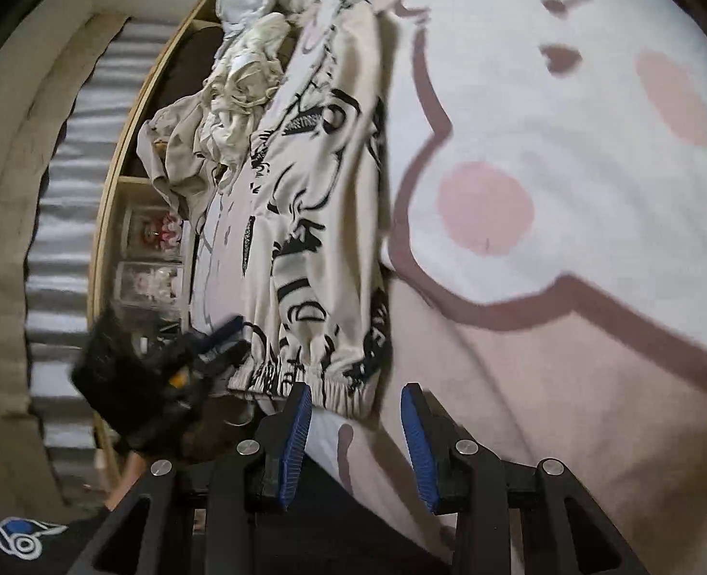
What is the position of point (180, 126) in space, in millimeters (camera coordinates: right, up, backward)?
(-393, 378, -524)

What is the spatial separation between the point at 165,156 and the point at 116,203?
20.2 centimetres

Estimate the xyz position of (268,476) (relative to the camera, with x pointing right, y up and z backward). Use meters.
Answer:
(-0.022, -0.047, -0.061)

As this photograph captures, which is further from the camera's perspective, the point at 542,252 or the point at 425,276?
the point at 425,276

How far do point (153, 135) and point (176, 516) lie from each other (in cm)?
81.1

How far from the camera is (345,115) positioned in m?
0.17

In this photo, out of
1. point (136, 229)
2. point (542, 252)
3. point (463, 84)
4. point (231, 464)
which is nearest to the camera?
point (231, 464)

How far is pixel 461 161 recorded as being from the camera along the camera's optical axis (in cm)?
12.0

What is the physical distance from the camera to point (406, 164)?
14.8cm

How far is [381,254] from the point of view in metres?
0.15

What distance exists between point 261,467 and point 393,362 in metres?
0.08

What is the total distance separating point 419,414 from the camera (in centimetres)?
8.9

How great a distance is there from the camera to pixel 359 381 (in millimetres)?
133

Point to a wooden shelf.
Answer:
(107, 217)

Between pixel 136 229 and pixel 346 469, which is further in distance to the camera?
pixel 136 229

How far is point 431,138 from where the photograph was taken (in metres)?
0.14

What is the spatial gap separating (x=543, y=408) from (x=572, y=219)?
0.06 metres

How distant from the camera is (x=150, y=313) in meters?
0.69
